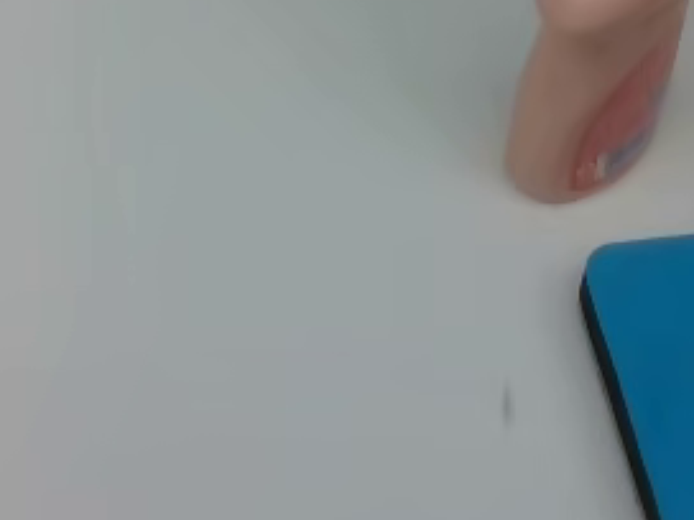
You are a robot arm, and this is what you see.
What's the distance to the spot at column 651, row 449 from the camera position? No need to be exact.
41 centimetres
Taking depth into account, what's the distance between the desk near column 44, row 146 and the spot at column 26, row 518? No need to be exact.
12 centimetres
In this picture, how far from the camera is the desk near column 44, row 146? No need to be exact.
48 centimetres
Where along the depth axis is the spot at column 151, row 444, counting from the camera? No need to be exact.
42 centimetres
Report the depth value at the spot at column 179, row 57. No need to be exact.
50 centimetres
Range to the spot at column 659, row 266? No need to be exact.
44 centimetres
